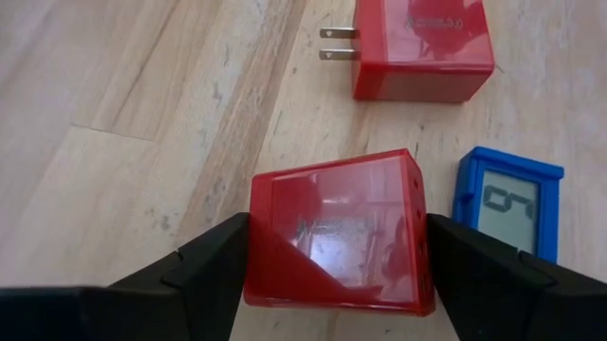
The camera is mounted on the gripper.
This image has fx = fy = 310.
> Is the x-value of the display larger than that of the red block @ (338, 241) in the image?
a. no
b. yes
b
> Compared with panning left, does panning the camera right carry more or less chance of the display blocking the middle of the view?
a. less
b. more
b
